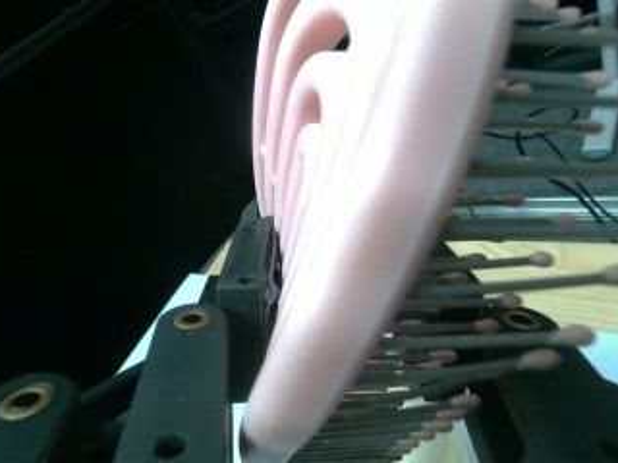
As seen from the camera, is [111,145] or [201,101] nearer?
[111,145]

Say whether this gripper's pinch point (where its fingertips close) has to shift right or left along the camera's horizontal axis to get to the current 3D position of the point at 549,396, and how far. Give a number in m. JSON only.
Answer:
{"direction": "right", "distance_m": 0.030}

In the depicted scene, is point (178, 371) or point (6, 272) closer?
point (178, 371)

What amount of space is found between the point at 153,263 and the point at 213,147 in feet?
1.36

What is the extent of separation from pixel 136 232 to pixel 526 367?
46.40 inches

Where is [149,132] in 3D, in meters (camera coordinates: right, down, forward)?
(-0.446, -0.279, 1.152)

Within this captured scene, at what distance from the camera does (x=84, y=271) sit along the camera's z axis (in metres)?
1.03

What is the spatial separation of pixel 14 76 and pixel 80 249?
1.391 ft

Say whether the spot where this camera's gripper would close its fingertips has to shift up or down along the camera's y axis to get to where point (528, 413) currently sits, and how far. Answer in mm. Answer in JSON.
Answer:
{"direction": "down", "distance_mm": 18}

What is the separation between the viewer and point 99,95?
1046 mm

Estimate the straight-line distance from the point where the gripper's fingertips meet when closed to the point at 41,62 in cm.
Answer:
112.4

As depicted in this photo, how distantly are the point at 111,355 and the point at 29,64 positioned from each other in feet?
2.44

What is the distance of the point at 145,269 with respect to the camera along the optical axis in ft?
3.78

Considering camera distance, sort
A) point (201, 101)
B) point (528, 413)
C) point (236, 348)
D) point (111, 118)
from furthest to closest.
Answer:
point (201, 101)
point (111, 118)
point (236, 348)
point (528, 413)

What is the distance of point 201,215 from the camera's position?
1297 millimetres

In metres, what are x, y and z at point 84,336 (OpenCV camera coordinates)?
(-0.570, 0.267, 1.033)

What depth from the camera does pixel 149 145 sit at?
3.781ft

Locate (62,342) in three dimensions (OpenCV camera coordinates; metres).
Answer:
(-0.605, 0.273, 0.998)

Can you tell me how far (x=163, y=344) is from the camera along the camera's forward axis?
6.5 centimetres

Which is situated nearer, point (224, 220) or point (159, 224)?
point (159, 224)

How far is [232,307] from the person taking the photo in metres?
0.08

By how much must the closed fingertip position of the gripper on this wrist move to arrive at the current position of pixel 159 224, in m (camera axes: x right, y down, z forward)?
(-0.431, -0.026, 1.067)

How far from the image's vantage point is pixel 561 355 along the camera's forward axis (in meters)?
0.07

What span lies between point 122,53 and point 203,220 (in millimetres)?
518

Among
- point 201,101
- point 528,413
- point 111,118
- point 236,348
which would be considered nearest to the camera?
point 528,413

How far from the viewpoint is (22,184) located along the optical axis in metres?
0.93

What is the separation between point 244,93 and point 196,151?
283 mm
